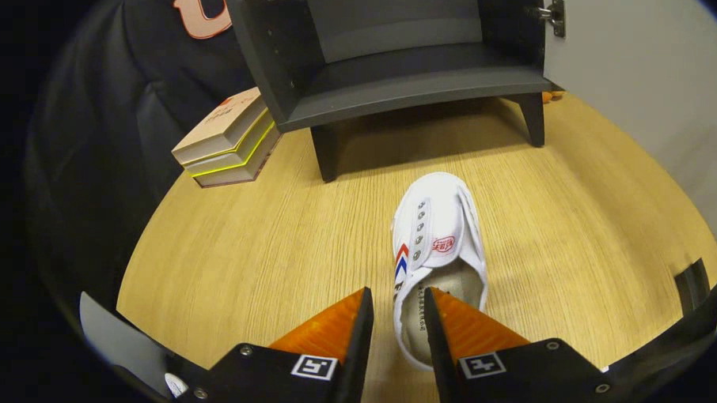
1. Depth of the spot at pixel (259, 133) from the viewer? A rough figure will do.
about 46 cm
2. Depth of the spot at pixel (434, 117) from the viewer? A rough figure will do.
about 41 cm
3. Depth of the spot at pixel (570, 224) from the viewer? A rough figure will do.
about 20 cm
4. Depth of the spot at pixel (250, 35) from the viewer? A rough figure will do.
about 20 cm
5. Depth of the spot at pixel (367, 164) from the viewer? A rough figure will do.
about 38 cm
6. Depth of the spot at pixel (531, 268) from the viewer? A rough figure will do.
about 19 cm
